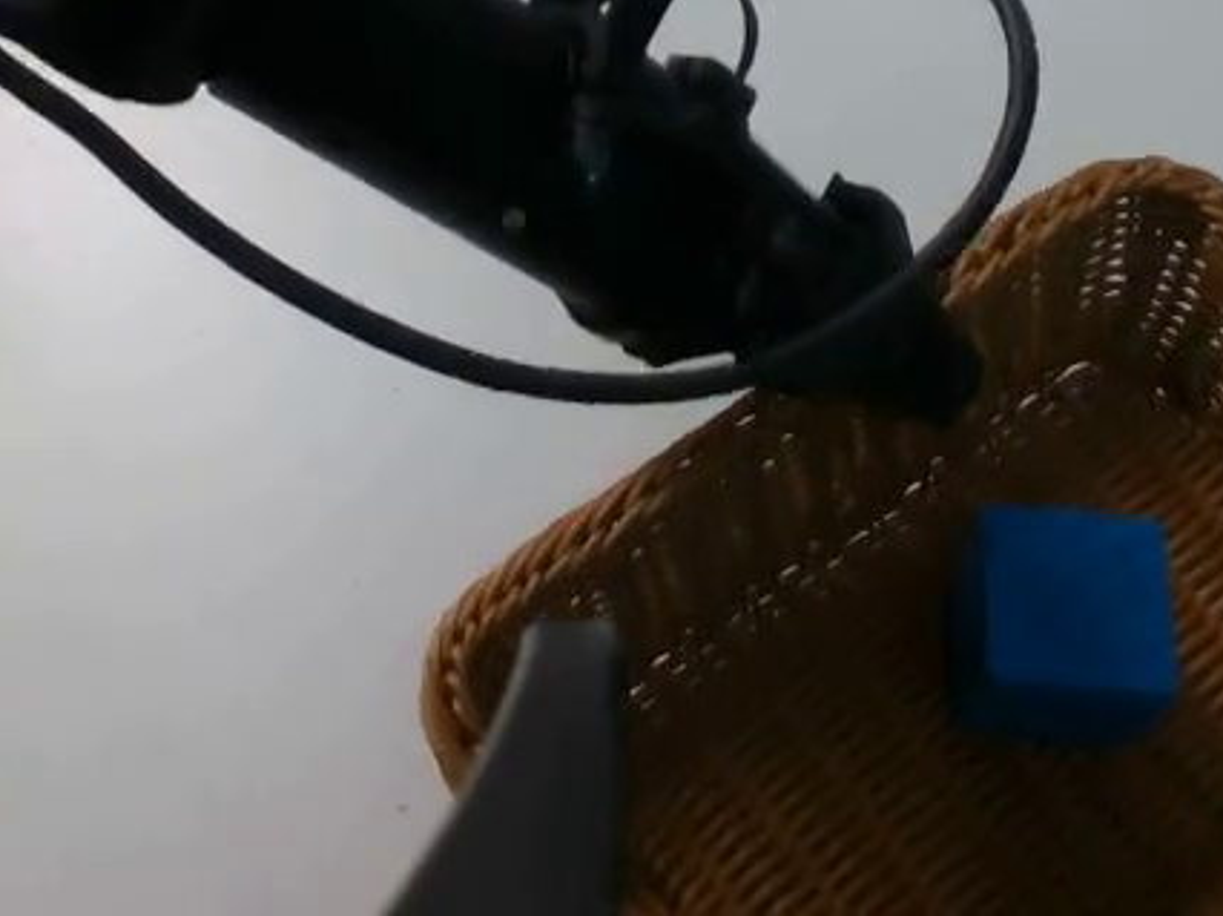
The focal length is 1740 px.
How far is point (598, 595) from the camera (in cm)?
49.5
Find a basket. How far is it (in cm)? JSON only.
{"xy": [1189, 377], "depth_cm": 56.4}
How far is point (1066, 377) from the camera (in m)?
0.573
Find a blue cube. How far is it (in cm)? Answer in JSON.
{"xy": [1060, 607], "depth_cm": 47.1}
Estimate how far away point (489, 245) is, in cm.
40.1
